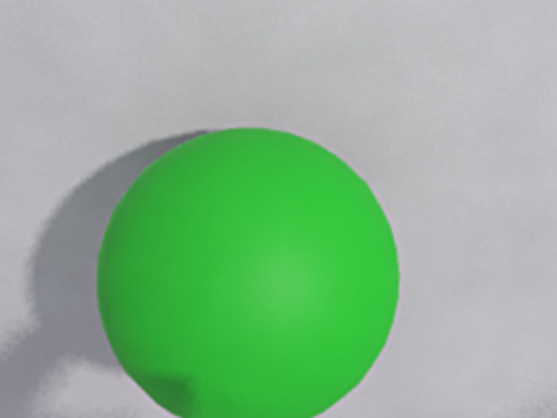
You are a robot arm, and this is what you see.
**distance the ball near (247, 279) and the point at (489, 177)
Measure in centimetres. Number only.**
8.3

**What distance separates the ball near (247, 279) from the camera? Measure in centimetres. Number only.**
16.8

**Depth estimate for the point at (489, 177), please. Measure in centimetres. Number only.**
22.3

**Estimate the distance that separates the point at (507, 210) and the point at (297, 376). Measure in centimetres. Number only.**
8.5

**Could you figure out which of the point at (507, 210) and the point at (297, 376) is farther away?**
point at (507, 210)

